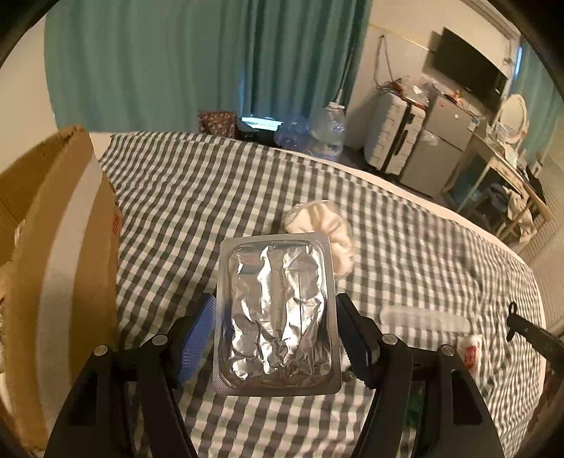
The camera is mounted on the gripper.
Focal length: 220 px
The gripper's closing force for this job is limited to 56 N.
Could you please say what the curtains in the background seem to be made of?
They seem to be made of teal-green fabric.
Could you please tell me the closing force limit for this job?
56 N
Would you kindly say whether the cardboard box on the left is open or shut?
It is open.
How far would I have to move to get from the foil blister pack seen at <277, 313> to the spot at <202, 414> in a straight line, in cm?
12.9 centimeters
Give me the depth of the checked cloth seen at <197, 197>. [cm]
26.4 centimeters
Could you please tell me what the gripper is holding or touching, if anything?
The gripper is holding a clear, rectangular package with a shiny silver surface between its two black fingers.
